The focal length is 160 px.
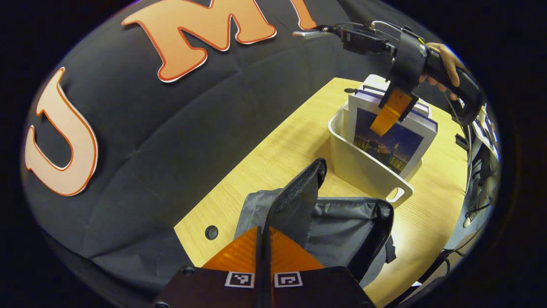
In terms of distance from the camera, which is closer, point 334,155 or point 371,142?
point 371,142

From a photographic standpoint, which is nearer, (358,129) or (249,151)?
(358,129)

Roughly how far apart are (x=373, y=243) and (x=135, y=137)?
59.0cm

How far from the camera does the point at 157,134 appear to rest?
288 mm

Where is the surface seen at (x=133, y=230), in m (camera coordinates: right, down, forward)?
(-0.461, 0.280, 0.306)

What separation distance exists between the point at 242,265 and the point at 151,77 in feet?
1.203

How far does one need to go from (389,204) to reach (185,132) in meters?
0.534

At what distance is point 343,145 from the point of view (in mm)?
303

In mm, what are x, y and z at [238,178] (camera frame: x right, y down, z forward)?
(-124, 97, 542)

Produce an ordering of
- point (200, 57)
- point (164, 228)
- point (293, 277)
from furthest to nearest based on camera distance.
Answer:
1. point (164, 228)
2. point (200, 57)
3. point (293, 277)

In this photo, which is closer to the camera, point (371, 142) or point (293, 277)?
point (293, 277)

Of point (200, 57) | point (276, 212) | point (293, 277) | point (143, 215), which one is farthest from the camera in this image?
point (143, 215)

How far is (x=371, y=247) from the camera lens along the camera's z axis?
24.4cm

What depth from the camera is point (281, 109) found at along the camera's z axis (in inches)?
23.63

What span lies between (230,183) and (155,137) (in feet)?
1.050

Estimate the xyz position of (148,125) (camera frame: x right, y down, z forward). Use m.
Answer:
(-0.268, -0.078, 0.259)

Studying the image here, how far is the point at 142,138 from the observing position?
259 millimetres

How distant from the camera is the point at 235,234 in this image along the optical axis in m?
0.369

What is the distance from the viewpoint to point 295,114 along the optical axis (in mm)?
669

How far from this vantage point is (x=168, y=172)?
35.8 cm

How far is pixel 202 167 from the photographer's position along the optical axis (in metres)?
0.450

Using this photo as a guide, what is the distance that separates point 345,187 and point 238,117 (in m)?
0.394

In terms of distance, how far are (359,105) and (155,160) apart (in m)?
0.474
